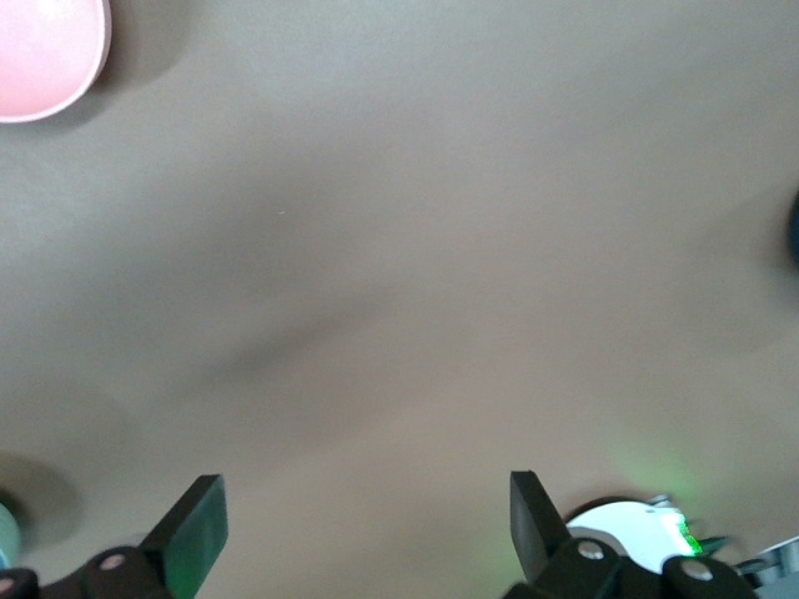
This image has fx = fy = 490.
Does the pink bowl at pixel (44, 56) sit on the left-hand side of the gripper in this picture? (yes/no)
Yes

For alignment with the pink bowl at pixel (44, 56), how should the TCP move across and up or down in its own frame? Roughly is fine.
Move the gripper 21 centimetres to the left and 20 centimetres up.

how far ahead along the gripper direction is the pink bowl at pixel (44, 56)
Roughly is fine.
I'd say 16 centimetres.

